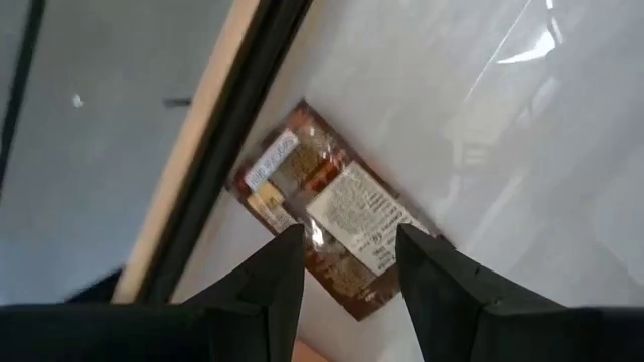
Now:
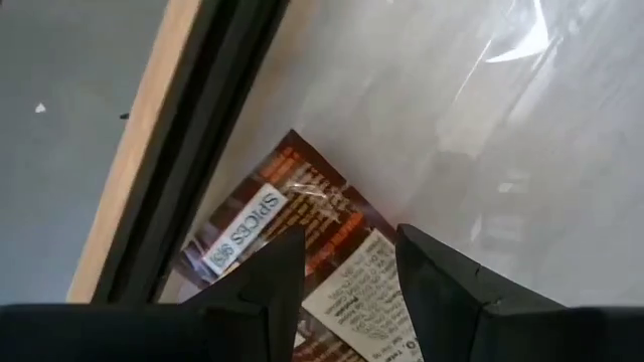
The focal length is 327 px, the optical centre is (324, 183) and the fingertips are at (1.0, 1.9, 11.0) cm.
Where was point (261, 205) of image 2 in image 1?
[282, 144]
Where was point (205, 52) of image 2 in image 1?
[252, 54]
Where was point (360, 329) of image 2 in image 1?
[343, 227]
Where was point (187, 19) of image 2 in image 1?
[242, 28]
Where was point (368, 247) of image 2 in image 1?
[348, 172]
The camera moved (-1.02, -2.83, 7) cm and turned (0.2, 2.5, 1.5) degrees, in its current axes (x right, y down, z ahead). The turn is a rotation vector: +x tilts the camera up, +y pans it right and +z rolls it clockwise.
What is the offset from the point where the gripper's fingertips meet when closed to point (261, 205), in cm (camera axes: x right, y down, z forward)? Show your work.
In image 1: (282, 144)
Lens distortion: small
Corrected for the turn = (282, 144) rotated by (-0.2, -2.5, -1.5) degrees = (266, 146)
Shift in y = 146 - 205 = -59 px
Pixels from centre = 146 - 183 = -37 px
Depth = (focal length * move down - pixels from centre * move ahead) / shift = (327 * (-2.83) - (-37) * 7) / (-59) = (-925.41 - (-259)) / (-59) = -666.41 / (-59) = 11.3 cm
Right of the camera = (x - centre x) * depth / focal length = (261 - 324) * 11.3 / 327 = -2.2 cm
Down from the camera = (y - centre y) * depth / focal length = (205 - 183) * 11.3 / 327 = 0.8 cm
From the fingertips = (right, down, depth) - fingertips = (-2.2, 0.8, 11.3) - (1.0, 1.9, 11.0) = (-3.2, -1.1, 0.3) cm
Would the fingertips close on that exact spot? maybe
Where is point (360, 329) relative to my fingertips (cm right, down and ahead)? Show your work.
In image 1: (343, 227)
Lens distortion: small
Corrected for the turn = (343, 227) rotated by (-0.2, -2.5, -1.5) degrees = (330, 228)
Shift in y = 228 - 329 = -101 px
Pixels from centre = 228 - 183 = 45 px
Depth = (focal length * move down - pixels from centre * move ahead) / shift = (327 * (-2.83) - 45 * 7) / (-101) = (-925.41 - 315) / (-101) = -1240.41 / (-101) = 12.3 cm
Right of the camera = (x - centre x) * depth / focal length = (360 - 324) * 12.3 / 327 = 1.4 cm
Down from the camera = (y - centre y) * depth / focal length = (329 - 183) * 12.3 / 327 = 5.5 cm
From the fingertips = (right, down, depth) - fingertips = (1.4, 5.5, 12.3) - (1.0, 1.9, 11.0) = (0.4, 3.6, 1.3) cm
Would the fingertips close on that exact spot? no
